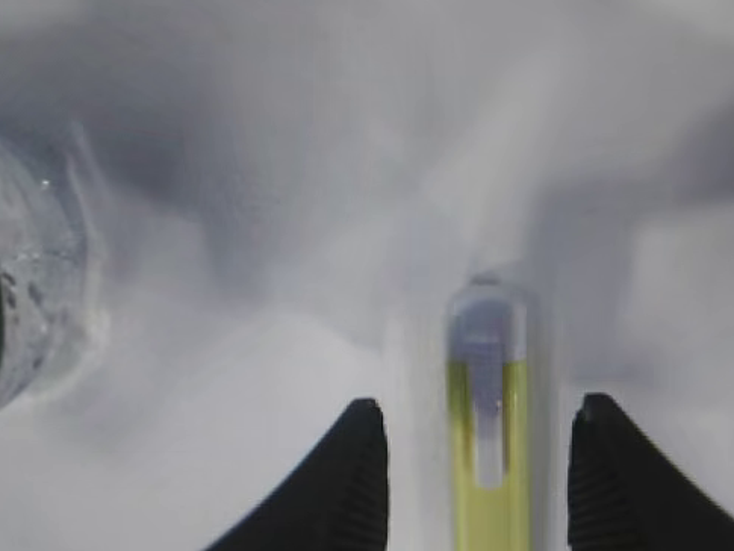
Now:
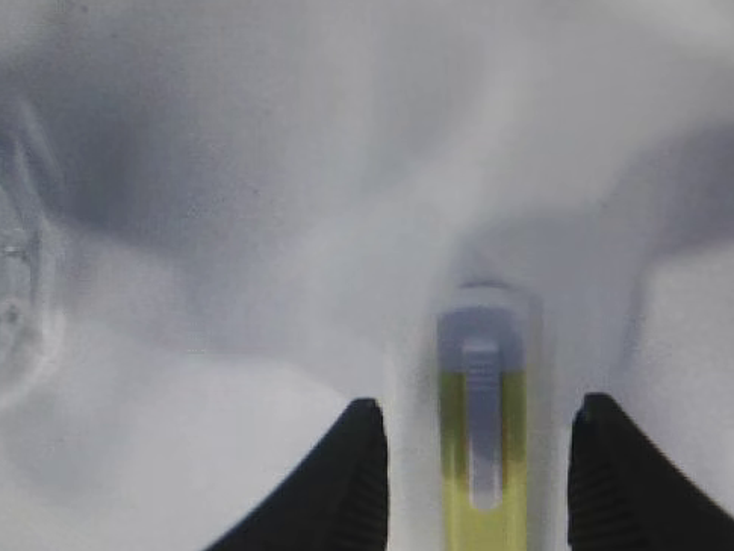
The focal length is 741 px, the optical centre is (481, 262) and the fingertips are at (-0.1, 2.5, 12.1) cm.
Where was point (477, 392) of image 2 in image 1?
[481, 380]
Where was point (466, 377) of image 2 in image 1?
[470, 366]
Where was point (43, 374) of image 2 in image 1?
[90, 364]
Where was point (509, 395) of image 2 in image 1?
[510, 385]
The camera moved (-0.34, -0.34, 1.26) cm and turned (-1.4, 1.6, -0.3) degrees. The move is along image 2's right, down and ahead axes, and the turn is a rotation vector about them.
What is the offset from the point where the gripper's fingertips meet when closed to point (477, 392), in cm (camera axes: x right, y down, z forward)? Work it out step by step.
Same point in image 1: (481, 380)
Lens distortion: small
With the camera's turn undone = (481, 380) rotated by (1.4, -1.6, 0.3) degrees = (460, 361)
Shift in y = 361 - 392 = -31 px
Pixels from centre = 361 - 262 = 99 px
Depth = (focal length · move down - pixels from centre · move ahead) / shift = (741 · (-0.34) - 99 · 1.26) / (-31) = (-251.94 - 124.74) / (-31) = -376.68 / (-31) = 12.2 cm
Right of the camera = (x - centre x) · depth / focal length = (477 - 481) · 12.2 / 741 = -0.1 cm
Down from the camera = (y - centre y) · depth / focal length = (392 - 262) · 12.2 / 741 = 2.1 cm
From the fingertips = (right, down, depth) - fingertips = (-0.1, 2.1, 12.2) - (-0.1, 2.5, 12.1) = (0.0, -0.4, 0.1) cm
Between the fingers? yes
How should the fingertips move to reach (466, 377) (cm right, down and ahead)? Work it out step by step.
Same point in image 1: (470, 366)
Lens distortion: small
With the camera's turn undone = (470, 366) rotated by (1.4, -1.6, 0.3) degrees = (449, 348)
Shift in y = 348 - 377 = -29 px
Pixels from centre = 348 - 262 = 86 px
Depth = (focal length · move down - pixels from centre · move ahead) / shift = (741 · (-0.34) - 86 · 1.26) / (-29) = (-251.94 - 108.36) / (-29) = -360.3 / (-29) = 12.4 cm
Right of the camera = (x - centre x) · depth / focal length = (466 - 481) · 12.4 / 741 = -0.3 cm
Down from the camera = (y - centre y) · depth / focal length = (377 - 262) · 12.4 / 741 = 1.9 cm
From the fingertips = (right, down, depth) - fingertips = (-0.3, 1.9, 12.4) - (-0.1, 2.5, 12.1) = (-0.2, -0.6, 0.3) cm
Between the fingers? maybe
